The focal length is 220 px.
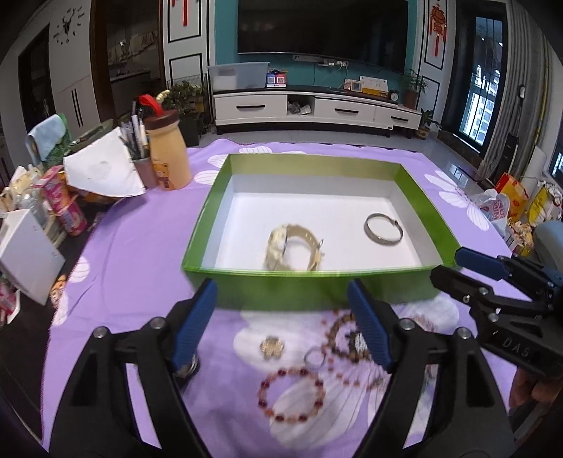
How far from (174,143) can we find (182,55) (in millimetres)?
1870

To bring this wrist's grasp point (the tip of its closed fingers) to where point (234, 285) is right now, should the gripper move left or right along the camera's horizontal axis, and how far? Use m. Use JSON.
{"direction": "left", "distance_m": 0.038}

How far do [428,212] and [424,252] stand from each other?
53 millimetres

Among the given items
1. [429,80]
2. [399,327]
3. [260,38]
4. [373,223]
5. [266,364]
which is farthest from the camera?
[429,80]

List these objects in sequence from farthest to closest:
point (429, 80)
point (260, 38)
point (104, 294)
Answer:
point (429, 80)
point (260, 38)
point (104, 294)

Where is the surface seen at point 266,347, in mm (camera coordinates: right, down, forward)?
(-13, 109, 168)

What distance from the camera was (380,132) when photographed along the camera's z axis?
6.135 ft

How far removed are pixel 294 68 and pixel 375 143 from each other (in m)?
1.028

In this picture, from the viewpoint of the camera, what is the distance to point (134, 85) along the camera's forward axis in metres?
2.181

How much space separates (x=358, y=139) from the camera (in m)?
1.763

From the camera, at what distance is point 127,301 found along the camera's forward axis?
0.196 m

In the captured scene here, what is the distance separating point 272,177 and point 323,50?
192.5cm

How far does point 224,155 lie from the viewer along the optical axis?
45.5 cm

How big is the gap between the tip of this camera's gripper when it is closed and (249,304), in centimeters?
8.1

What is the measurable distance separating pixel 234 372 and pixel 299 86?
204.8 centimetres

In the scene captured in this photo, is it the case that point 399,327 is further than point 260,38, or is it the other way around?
point 260,38

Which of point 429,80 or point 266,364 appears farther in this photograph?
point 429,80

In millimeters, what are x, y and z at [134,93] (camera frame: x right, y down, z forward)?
(-2229, -1964, 2262)

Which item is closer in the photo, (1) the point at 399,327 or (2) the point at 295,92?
(1) the point at 399,327

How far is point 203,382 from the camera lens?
0.147 meters

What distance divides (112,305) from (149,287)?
0.060 metres

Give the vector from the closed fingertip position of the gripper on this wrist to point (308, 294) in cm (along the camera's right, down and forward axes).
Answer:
(2.3, 2.5, 4.6)

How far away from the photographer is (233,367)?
161mm

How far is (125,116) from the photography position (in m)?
2.178

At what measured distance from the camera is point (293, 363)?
16.7 centimetres

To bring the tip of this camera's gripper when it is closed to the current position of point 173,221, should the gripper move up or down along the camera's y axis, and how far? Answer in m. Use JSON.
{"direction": "up", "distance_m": 0.038}

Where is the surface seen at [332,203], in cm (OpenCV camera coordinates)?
(8.0, -3.2, 33.4)
